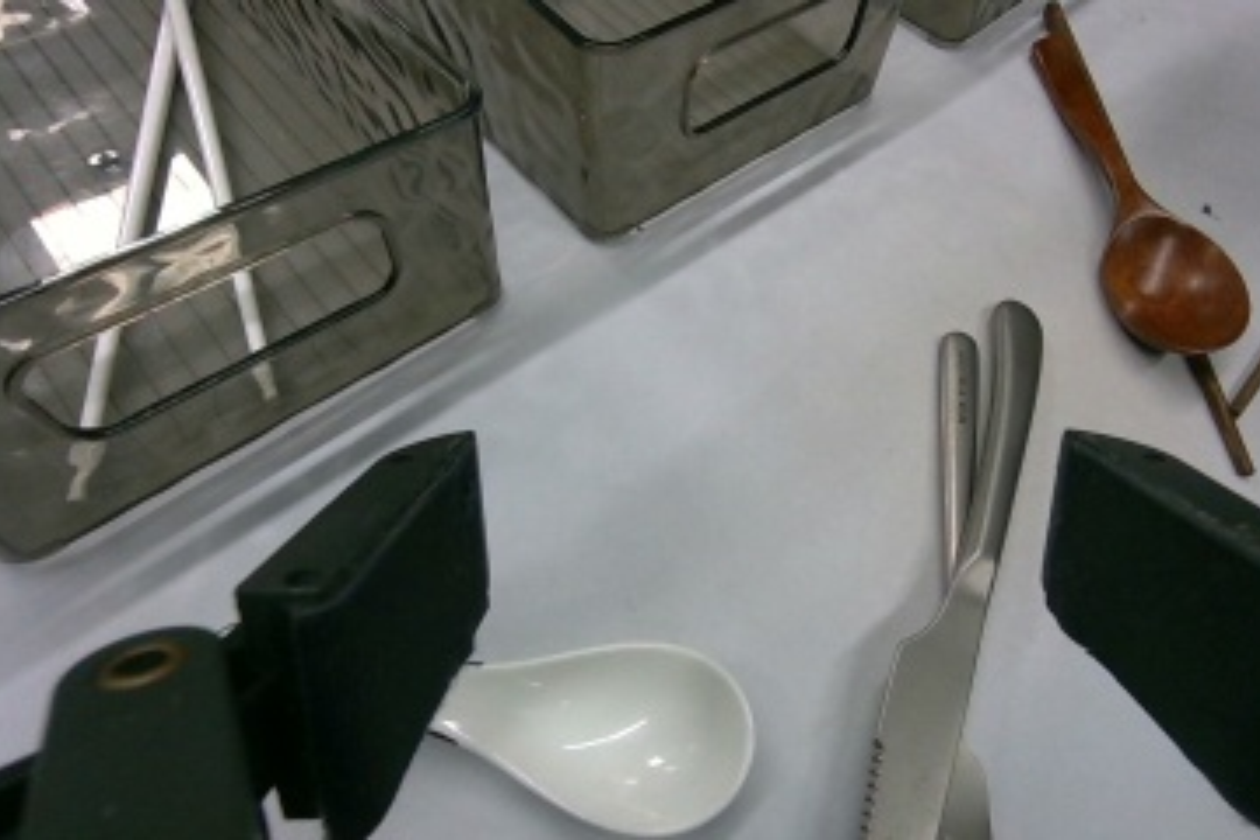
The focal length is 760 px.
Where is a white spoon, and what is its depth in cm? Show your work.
Pixel: (610, 726)
Edges: (499, 666), (740, 786)
Apparent size = sqrt((740 - 499)**2 + (786 - 666)**2) = 269 px
Physical size ~ 6.6 cm
Distance = focal length * physical size / apparent size = 760 * 6.6 / 269 = 18.6 cm
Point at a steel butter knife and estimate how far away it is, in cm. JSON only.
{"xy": [925, 701], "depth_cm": 18.6}
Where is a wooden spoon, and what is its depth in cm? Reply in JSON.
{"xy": [1174, 281], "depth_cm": 26.2}
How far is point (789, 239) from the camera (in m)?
0.278
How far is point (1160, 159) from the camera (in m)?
0.325
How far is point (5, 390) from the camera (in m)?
0.153
